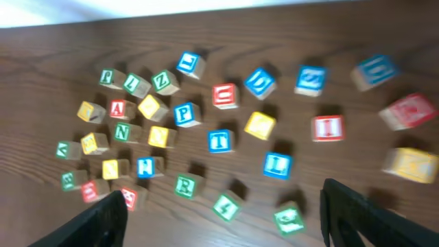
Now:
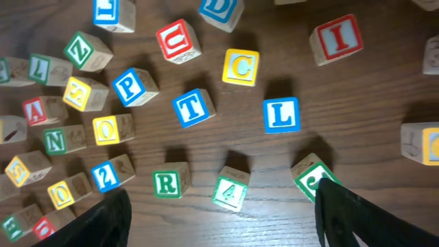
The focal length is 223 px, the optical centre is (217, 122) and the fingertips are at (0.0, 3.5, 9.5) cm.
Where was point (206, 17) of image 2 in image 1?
[247, 88]
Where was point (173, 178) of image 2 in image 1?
[191, 184]
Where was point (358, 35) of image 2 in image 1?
[343, 130]
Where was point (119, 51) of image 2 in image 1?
[184, 87]
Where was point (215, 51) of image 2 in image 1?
[248, 108]
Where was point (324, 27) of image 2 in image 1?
[320, 118]
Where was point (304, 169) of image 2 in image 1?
[283, 209]
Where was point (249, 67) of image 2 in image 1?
[265, 127]
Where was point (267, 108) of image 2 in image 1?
[268, 157]
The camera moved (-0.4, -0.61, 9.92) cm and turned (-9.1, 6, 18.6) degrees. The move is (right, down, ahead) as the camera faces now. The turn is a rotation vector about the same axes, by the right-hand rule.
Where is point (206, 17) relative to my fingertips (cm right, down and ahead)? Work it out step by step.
In image 1: (247, 88)
Lens distortion: small
Corrected for the turn = (247, 88) rotated by (9.1, -6, -18.6) degrees = (206, 47)
Parallax in y = 47 − 17 = 30 px
Pixels from centre = 47 − 122 = -75 px
Depth = (focal length × move down − pixels from centre × move ahead) / parallax = (223 × (-0.61) − (-75) × 9.92) / 30 = (-136.03 − (-744)) / 30 = 607.97 / 30 = 20.3 cm
Right of the camera = (x − centre x) × depth / focal length = (206 − 217) × 20.3 / 223 = -1.0 cm
Down from the camera = (y − centre y) × depth / focal length = (17 − 122) × 20.3 / 223 = -9.6 cm
Offset = (right, down, depth) − fingertips = (-1.0, -9.6, 20.3) − (0.0, 3.5, 9.5) = (-1.0, -13.1, 10.8) cm
Is that point where the fingertips would close? no
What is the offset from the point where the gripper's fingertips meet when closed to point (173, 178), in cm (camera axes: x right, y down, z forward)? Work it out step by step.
In image 1: (191, 184)
Lens distortion: small
Corrected for the turn = (191, 184) rotated by (9.1, -6, -18.6) degrees = (184, 157)
Parallax in y = 157 − 178 = -21 px
Pixels from centre = 157 − 122 = 35 px
Depth = (focal length × move down − pixels from centre × move ahead) / parallax = (223 × (-0.61) − 35 × 9.92) / (-21) = (-136.03 − 347.2) / (-21) = -483.23 / (-21) = 23.0 cm
Right of the camera = (x − centre x) × depth / focal length = (173 − 217) × 23.0 / 223 = -4.5 cm
Down from the camera = (y − centre y) × depth / focal length = (178 − 122) × 23.0 / 223 = 5.8 cm
Offset = (right, down, depth) − fingertips = (-4.5, 5.8, 23.0) − (0.0, 3.5, 9.5) = (-4.5, 2.3, 13.5) cm
Is that point where the fingertips would close? no
